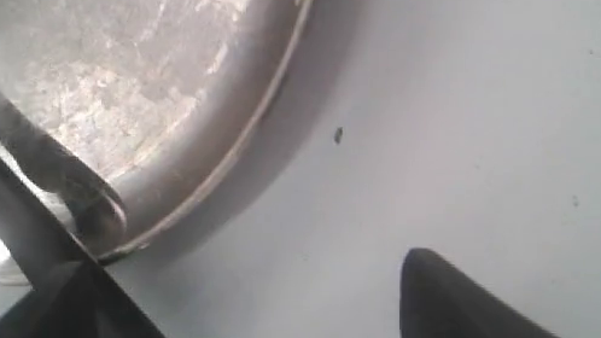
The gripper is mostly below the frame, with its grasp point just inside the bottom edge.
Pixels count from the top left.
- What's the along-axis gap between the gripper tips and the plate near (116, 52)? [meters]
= 0.096
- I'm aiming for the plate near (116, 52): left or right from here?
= left
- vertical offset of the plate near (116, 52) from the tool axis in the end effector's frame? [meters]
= up: 0.040
